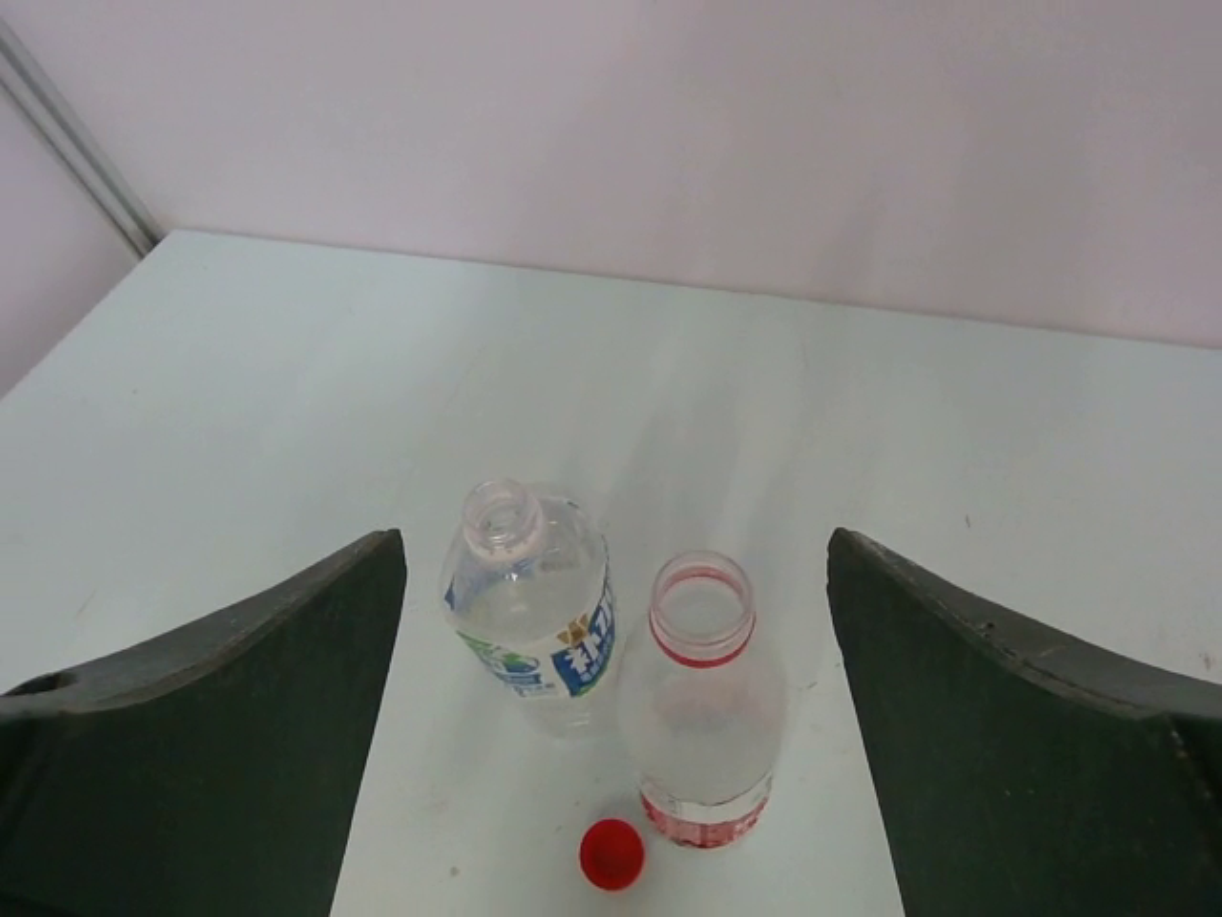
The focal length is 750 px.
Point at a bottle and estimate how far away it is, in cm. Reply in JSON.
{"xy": [527, 600], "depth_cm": 29.3}
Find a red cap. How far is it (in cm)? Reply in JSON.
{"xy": [613, 849], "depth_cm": 36.8}
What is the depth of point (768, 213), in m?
0.542
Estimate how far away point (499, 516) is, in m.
0.279
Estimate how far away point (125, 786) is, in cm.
6.6
